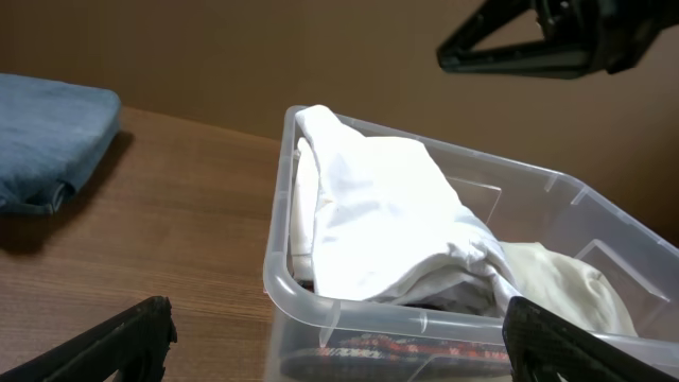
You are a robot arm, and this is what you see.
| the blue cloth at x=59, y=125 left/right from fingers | left by 30.2 cm |
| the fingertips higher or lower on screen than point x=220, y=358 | higher |
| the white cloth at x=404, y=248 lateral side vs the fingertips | right |
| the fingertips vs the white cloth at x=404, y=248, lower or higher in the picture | lower |
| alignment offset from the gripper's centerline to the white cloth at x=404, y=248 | right by 4.0 cm / down by 5.4 cm |
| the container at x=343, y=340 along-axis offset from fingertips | 4.6 cm |
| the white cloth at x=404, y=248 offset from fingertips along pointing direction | 10.6 cm |
